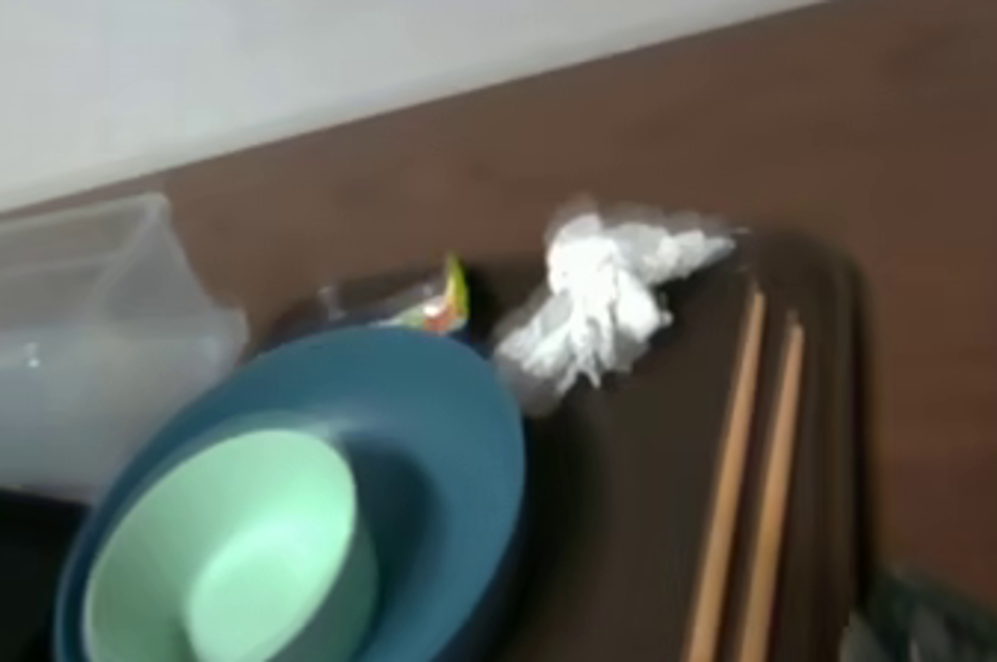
How far is the blue bowl @ (391, 391) from the end of the gripper fingers?
approx 32.9 cm
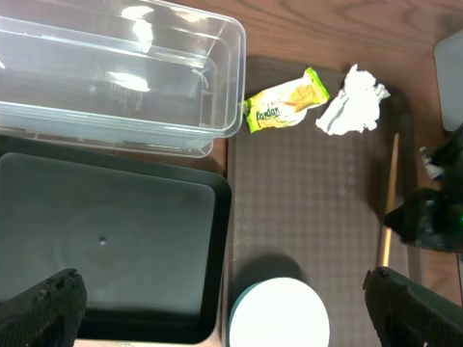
How far is the black tray @ (61, 207) from the end of the gripper fingers?
approx 31.1 cm
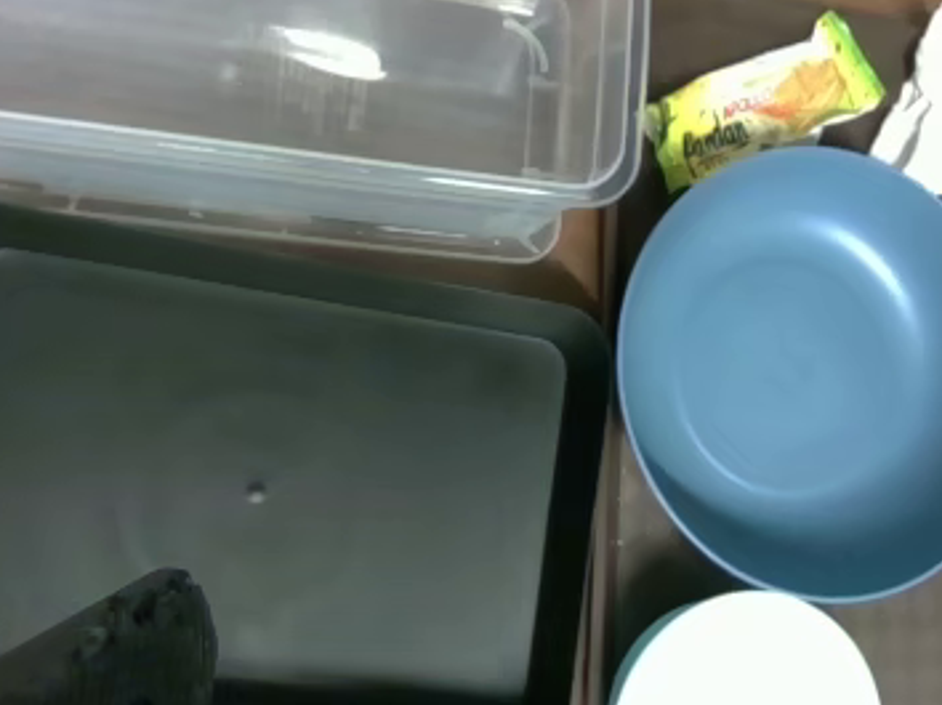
How far is the black tray @ (142, 400) from the end of the gripper fingers?
approx 31.0 cm
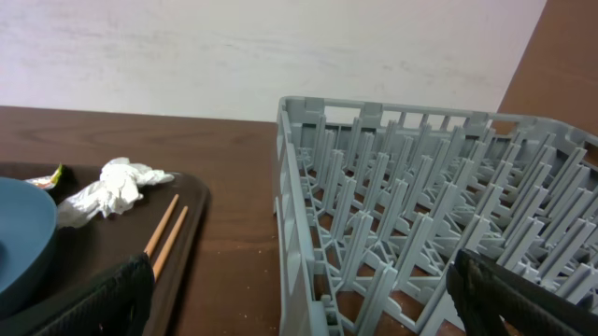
How far is the blue bowl @ (28, 206) from the end of the gripper fingers?
approx 32.0 cm
